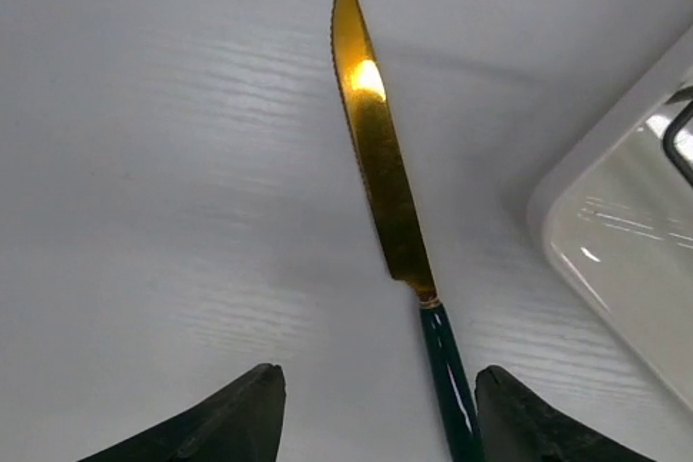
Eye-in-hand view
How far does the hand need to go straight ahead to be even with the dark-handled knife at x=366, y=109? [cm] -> 8.8
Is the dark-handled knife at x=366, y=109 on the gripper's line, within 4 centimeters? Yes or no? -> Yes
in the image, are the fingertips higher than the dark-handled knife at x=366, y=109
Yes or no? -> No
